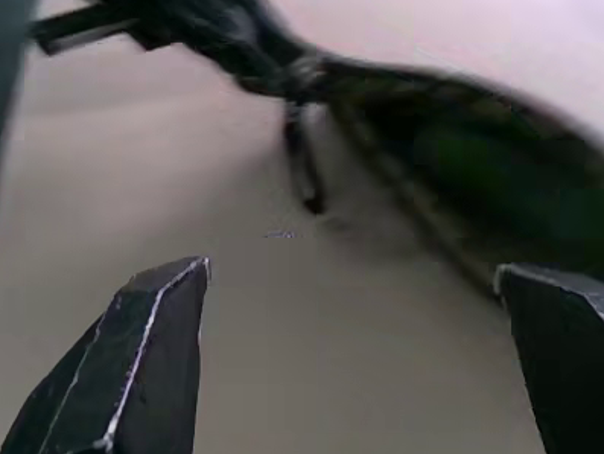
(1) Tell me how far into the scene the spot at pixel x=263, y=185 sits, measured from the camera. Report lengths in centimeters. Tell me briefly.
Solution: I'd estimate 26.5 centimeters.
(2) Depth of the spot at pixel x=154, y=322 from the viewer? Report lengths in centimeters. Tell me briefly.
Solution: 7.4 centimeters from the camera.
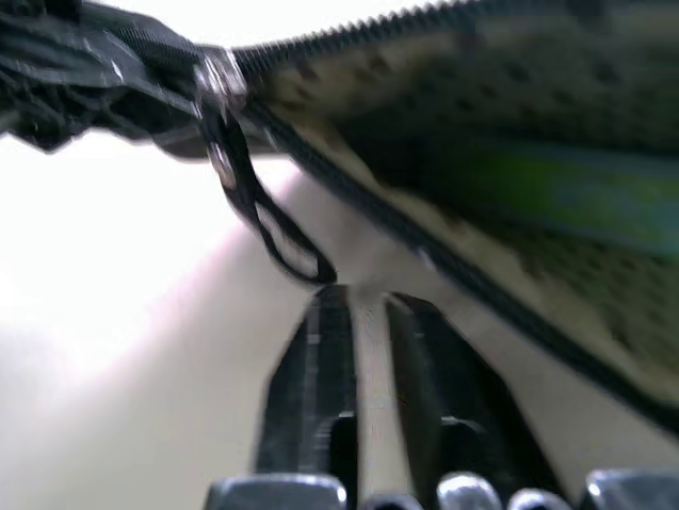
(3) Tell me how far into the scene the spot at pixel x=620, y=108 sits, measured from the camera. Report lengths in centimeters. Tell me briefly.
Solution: I'd estimate 9.7 centimeters.
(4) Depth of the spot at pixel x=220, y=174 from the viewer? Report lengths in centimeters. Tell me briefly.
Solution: 8.6 centimeters from the camera.
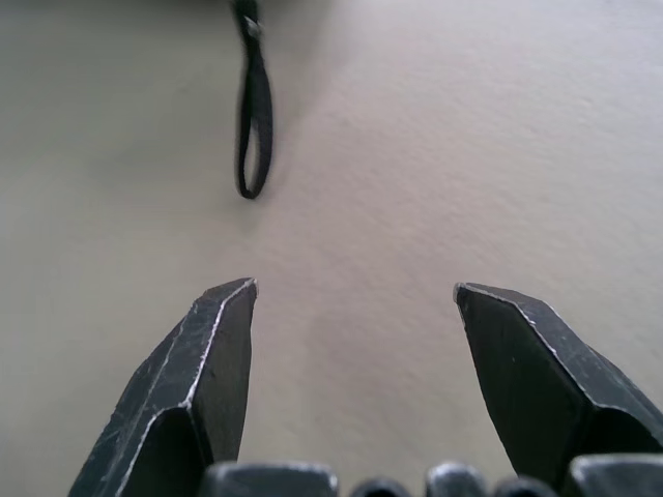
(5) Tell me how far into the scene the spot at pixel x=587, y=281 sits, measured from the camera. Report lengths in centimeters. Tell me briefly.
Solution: I'd estimate 12.2 centimeters.
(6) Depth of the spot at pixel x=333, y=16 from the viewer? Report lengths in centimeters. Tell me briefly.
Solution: 18.6 centimeters from the camera.
